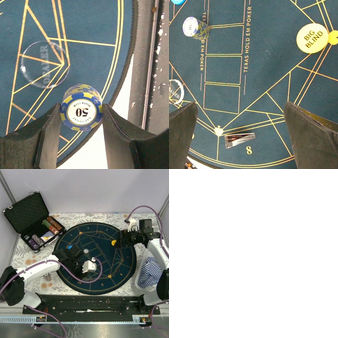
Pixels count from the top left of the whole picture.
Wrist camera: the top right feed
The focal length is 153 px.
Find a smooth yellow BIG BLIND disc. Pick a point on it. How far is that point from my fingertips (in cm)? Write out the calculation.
Where the fingertips would meet: pixel (240, 105), depth ≈ 14.9 cm
Smooth yellow BIG BLIND disc: pixel (312, 38), depth ≈ 26.1 cm
Ahead = object depth − fingertip depth = 26.1 − 14.9 = 11.2 cm
Right of the fingertips ≈ 12.4 cm
Down from the fingertips ≈ -10.1 cm
Distance = √(ahead² + right² + down²) = √(11.2² + 12.4² + (-10.1)²) = 19.5 cm
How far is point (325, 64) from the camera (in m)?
0.259
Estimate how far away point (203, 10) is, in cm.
34.6
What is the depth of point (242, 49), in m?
0.315
